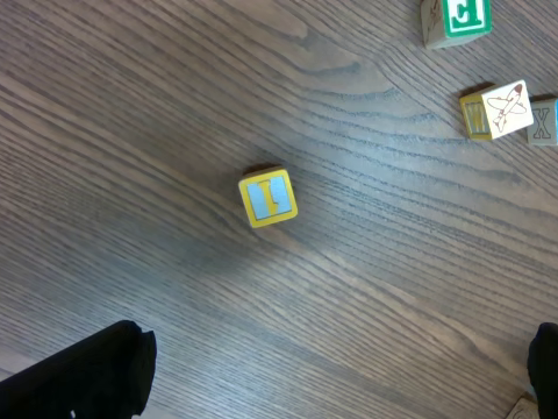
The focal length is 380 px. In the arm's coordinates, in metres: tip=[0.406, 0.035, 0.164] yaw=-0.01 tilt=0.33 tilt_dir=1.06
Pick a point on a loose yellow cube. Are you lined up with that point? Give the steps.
Loose yellow cube: pixel (267, 197)
Going straight down, the gripper lands at: (286, 219)
Gap right in the image ≈ -0.012 m
Gap up in the image ≈ 0.019 m
Image right, in the arm's axes = (cos(yaw), sin(yaw)) = (cos(-0.01), sin(-0.01)) = (1.000, -0.010)
Image up, in the arm's axes = (-sin(yaw), cos(yaw)) = (0.010, 1.000)
Move = gap right × image right + gap up × image up = -0.012 × (1.000, -0.010) + 0.019 × (0.010, 1.000) = (-0.012, 0.019) m
Target = tip + move = (0.406, 0.035) + (-0.012, 0.019) = (0.394, 0.054) m
Distance to move = √((-0.012)² + 0.019²) = 0.022 m
Lined up (within 0.02 m)? 0.022 ≥ 0.02, so no
